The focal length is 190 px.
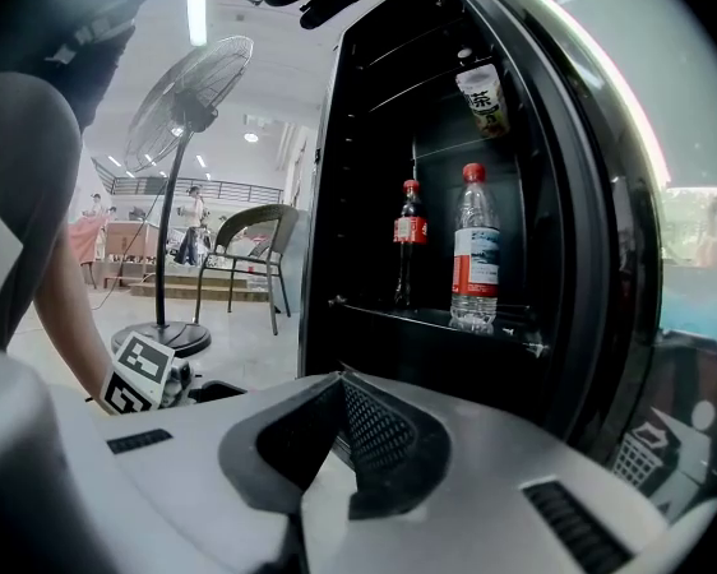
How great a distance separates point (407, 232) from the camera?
337 millimetres

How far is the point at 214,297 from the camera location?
1.549 metres

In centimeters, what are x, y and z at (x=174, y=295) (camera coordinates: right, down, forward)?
(-168.3, 8.3, 132.9)

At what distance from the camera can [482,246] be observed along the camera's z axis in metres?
0.230

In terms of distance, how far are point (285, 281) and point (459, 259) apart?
130.4 cm

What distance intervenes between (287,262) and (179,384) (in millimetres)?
1264

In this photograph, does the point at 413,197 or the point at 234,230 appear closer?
the point at 413,197

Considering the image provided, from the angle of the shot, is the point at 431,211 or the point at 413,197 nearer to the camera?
the point at 413,197

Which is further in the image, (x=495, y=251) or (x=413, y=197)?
(x=413, y=197)

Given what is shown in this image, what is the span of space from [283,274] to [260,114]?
8.563 ft

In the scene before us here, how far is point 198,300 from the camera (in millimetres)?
895

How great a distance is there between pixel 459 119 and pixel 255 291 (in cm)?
199.5

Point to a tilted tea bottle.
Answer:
[482,96]

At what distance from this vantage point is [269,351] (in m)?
0.706

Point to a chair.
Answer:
[250,249]

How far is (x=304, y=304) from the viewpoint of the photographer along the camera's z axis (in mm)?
337

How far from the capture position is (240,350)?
0.661m

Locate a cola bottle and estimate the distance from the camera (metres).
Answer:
[411,245], 0.340 metres

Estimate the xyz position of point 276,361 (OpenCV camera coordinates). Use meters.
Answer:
(-0.291, 0.269, 0.627)

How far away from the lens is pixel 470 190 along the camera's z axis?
0.815 feet

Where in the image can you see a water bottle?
[476, 254]
